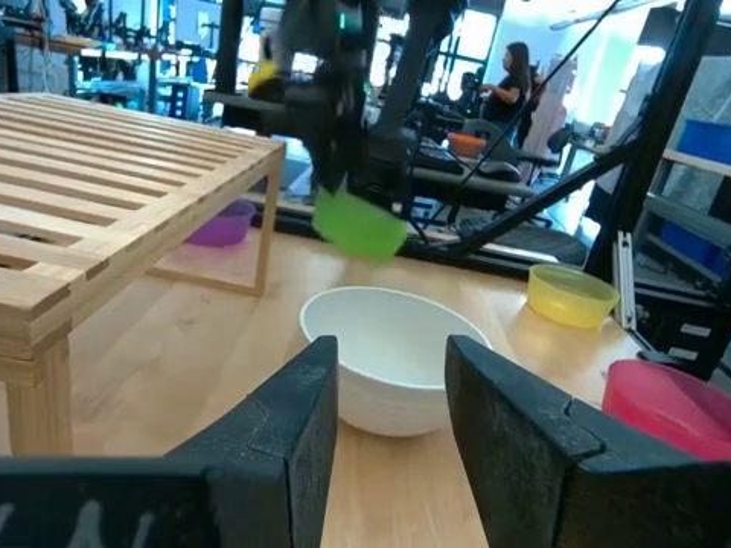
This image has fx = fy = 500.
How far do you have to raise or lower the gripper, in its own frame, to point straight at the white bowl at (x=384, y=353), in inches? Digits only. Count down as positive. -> 5.8
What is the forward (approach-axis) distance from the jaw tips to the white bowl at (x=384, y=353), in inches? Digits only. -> 10.8
